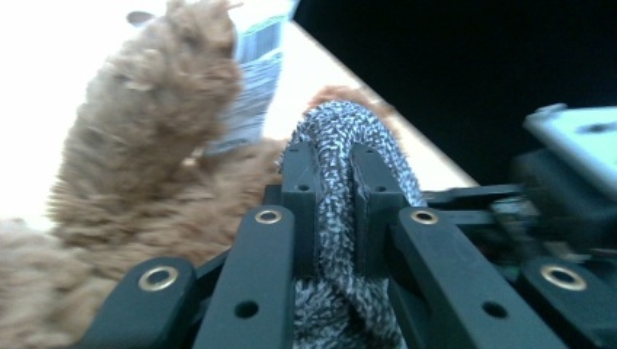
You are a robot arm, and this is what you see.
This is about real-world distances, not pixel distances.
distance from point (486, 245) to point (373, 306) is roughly 10.8 cm
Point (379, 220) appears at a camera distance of 8.3 cm.
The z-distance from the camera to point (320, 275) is 9.1 cm.
